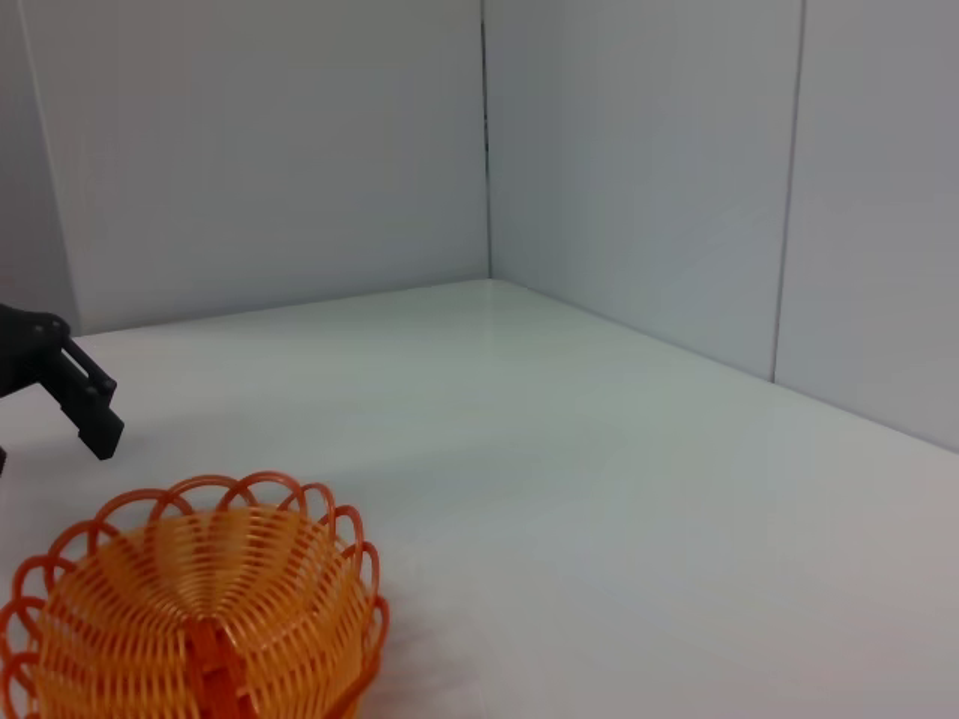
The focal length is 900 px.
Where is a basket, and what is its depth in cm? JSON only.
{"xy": [195, 614], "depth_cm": 35.4}
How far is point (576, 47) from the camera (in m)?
0.73
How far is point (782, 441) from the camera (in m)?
0.53
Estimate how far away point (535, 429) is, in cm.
55.2
